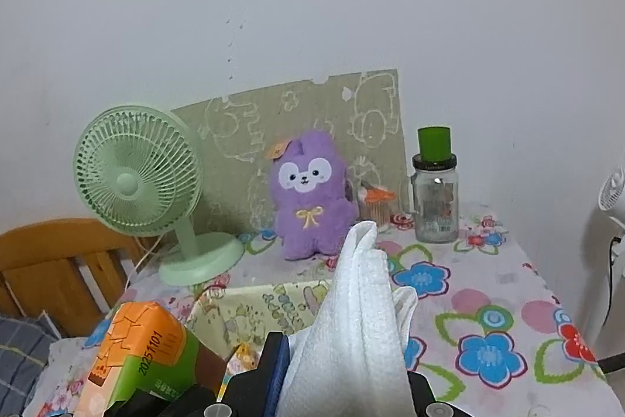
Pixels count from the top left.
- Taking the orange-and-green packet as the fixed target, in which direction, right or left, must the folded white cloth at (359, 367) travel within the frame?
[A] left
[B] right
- [A] left
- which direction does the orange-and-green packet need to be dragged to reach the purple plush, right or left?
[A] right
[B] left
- [A] right
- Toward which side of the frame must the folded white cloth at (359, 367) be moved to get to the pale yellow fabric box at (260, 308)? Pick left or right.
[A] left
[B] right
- [A] left
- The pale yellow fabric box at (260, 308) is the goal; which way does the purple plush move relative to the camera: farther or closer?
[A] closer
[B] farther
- [A] closer
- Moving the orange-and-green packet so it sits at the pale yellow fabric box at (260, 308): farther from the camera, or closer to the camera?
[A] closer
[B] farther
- [B] farther
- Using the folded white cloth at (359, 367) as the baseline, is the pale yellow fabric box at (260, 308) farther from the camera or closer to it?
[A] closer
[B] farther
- [B] farther
